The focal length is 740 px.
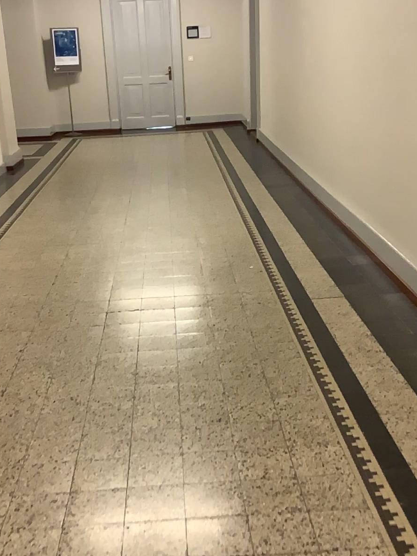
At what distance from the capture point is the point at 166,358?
370cm

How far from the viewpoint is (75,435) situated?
3005 millimetres

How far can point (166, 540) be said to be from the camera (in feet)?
7.70

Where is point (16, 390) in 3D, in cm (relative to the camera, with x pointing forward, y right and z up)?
(343, -89, -52)

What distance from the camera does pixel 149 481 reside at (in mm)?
2671

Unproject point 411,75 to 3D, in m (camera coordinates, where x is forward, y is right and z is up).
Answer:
(4.22, 1.15, 1.15)

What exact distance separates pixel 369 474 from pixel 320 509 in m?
0.28

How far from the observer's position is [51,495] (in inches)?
103

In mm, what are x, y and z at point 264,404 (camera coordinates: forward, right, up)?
(3208, 240, -540)

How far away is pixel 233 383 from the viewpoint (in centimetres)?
342

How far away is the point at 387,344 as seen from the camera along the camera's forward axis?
3.74 meters

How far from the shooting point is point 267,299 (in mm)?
4424

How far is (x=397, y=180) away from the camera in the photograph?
15.1 feet
